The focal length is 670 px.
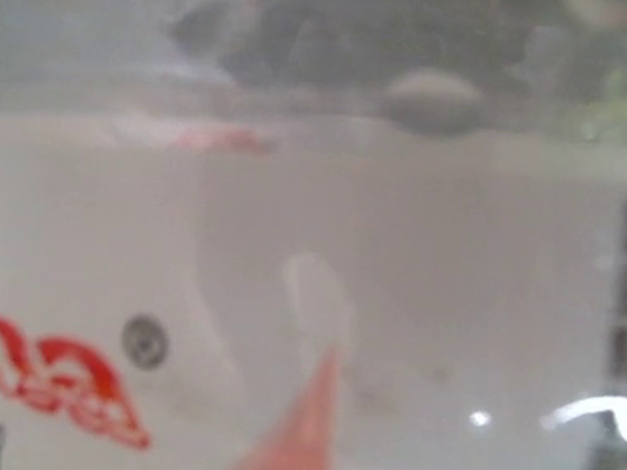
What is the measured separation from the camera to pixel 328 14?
20.0 cm

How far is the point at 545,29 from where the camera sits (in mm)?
196

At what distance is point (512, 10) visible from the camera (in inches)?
7.75

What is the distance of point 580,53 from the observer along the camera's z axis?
0.643 feet

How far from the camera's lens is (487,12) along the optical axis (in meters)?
0.197
